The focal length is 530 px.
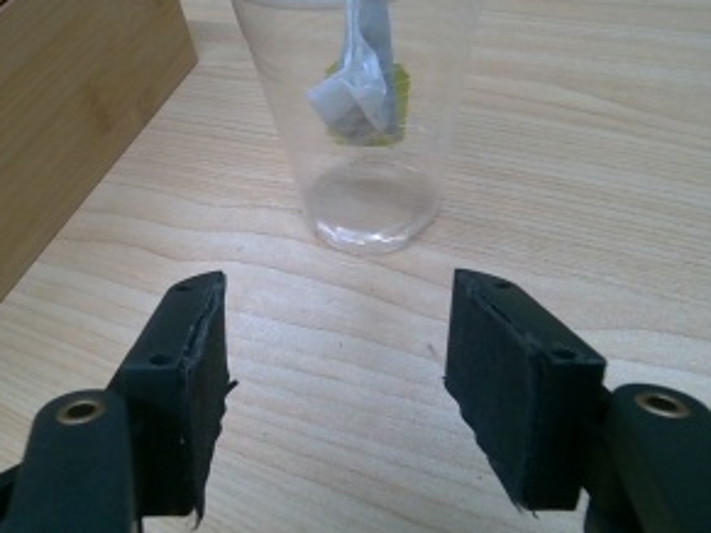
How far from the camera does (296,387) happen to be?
0.511ft

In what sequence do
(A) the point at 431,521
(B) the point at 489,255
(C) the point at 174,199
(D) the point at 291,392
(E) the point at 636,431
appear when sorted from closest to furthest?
(E) the point at 636,431
(A) the point at 431,521
(D) the point at 291,392
(B) the point at 489,255
(C) the point at 174,199

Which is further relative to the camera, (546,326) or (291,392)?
(291,392)

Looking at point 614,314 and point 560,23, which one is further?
point 560,23

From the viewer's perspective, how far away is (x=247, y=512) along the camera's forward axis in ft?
0.446

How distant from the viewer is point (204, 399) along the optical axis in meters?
0.076

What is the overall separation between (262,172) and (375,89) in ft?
0.311

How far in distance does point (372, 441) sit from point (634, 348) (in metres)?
0.078

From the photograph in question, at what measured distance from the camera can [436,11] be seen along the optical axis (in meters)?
0.111

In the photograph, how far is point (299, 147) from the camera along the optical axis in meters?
0.152

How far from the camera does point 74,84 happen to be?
19.0 centimetres

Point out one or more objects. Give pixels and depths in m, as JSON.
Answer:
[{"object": "plastic cup", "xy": [353, 113], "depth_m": 0.133}, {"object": "table", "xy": [634, 223], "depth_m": 0.184}]

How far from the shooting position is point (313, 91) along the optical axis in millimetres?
128

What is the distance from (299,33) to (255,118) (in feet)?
0.408

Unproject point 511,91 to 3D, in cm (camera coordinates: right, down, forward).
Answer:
(6.4, -7.2, 22.9)

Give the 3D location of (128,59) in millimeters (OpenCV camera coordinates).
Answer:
(-95, -87, 214)

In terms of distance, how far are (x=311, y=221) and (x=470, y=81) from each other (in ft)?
0.335

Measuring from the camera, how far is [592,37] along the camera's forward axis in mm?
246
